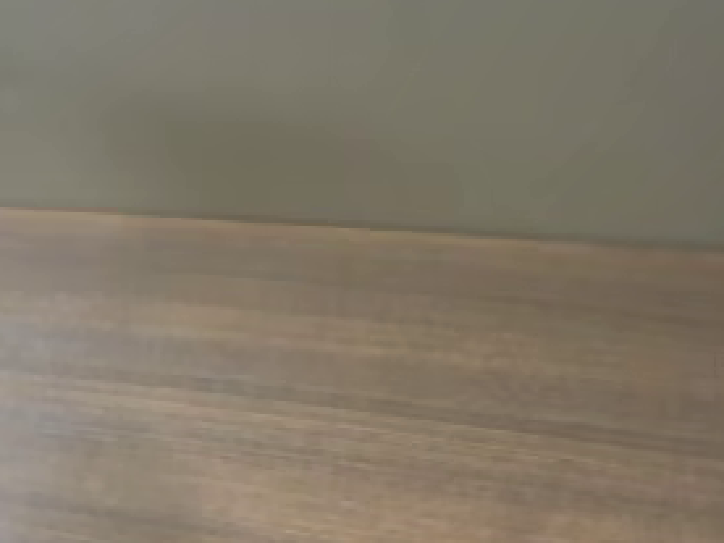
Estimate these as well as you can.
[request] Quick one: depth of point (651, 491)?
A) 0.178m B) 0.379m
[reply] B
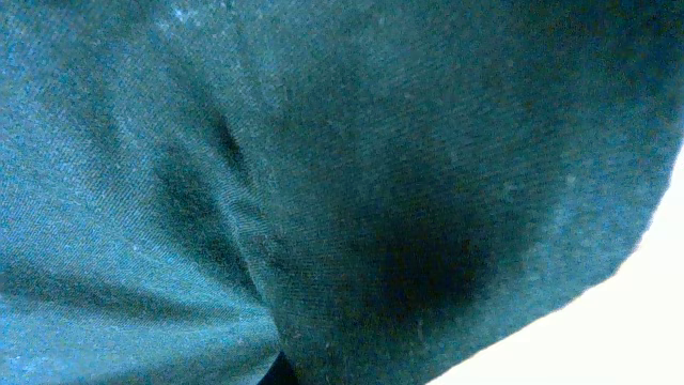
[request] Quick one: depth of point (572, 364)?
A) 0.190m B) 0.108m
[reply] B
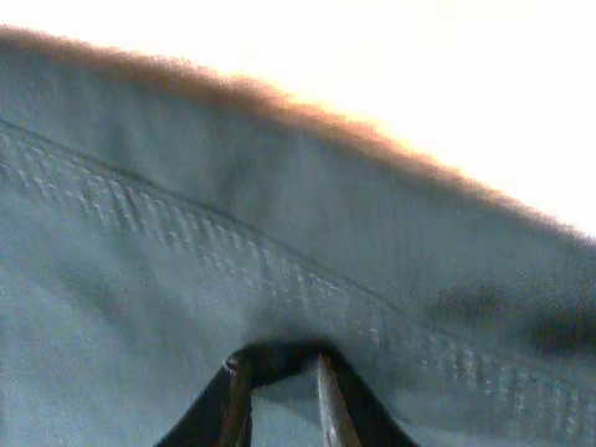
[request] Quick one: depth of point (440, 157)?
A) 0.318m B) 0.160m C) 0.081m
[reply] C
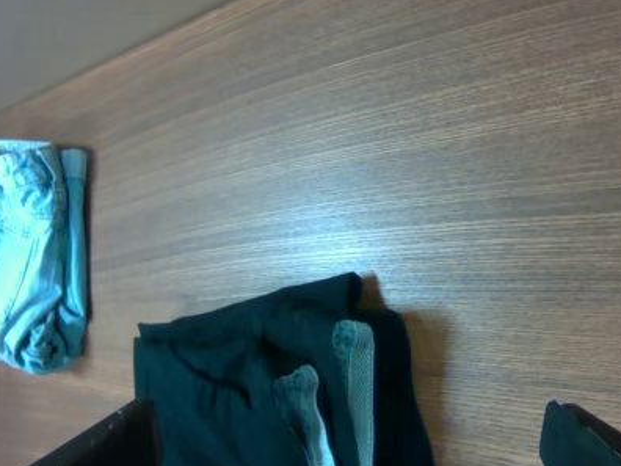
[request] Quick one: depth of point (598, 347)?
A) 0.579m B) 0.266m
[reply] B
